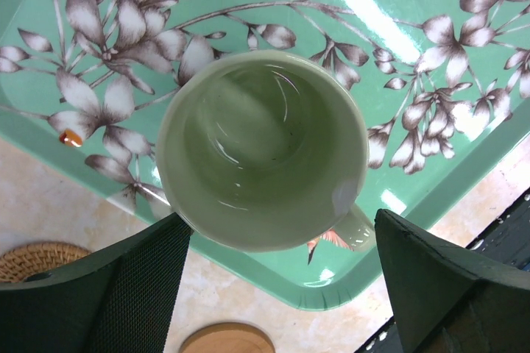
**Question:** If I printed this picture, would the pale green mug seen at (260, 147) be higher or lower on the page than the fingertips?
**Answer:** higher

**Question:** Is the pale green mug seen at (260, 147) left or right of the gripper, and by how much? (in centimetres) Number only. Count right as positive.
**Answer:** -1.3

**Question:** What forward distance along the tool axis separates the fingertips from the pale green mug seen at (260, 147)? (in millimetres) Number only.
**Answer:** 52

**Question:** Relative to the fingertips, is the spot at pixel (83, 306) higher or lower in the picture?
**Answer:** lower

